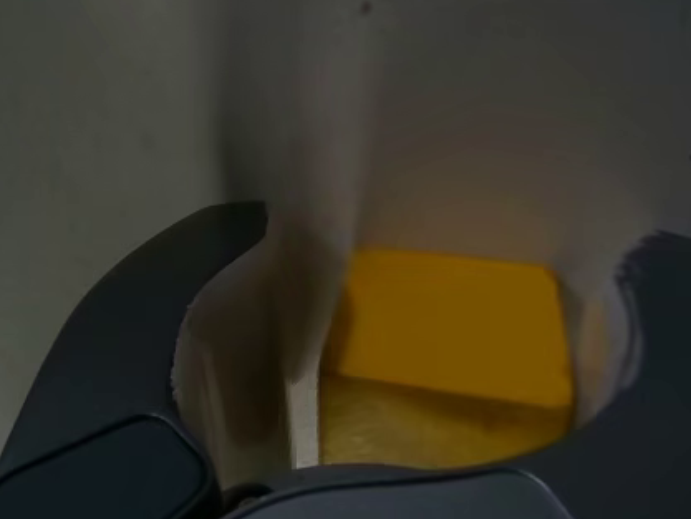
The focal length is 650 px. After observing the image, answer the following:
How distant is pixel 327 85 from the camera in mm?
120

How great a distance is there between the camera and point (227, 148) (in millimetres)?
130

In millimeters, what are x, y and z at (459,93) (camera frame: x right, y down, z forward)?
(20, -29, 116)

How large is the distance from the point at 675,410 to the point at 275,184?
85 mm

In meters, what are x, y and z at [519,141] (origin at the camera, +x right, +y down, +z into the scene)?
(0.031, -0.021, 0.119)

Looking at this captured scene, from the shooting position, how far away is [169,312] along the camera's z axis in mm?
85

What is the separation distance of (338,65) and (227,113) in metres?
0.024

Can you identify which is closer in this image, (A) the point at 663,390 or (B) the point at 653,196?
(A) the point at 663,390

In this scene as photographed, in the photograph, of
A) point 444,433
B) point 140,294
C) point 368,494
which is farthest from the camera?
point 444,433

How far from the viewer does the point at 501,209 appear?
0.415 ft

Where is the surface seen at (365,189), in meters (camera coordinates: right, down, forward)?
(0.004, -0.014, 0.129)

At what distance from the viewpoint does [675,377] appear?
2.81 inches

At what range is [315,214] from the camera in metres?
0.134

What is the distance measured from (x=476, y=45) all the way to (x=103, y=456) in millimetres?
87

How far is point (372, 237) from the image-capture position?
0.135 m

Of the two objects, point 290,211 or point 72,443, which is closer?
point 72,443

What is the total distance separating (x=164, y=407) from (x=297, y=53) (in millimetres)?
71

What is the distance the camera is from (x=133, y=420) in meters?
0.071

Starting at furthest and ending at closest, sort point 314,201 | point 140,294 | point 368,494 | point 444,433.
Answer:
point 314,201
point 444,433
point 140,294
point 368,494

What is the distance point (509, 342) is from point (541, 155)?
34 millimetres

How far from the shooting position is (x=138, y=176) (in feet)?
0.456

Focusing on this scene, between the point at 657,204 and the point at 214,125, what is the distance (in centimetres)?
8.3
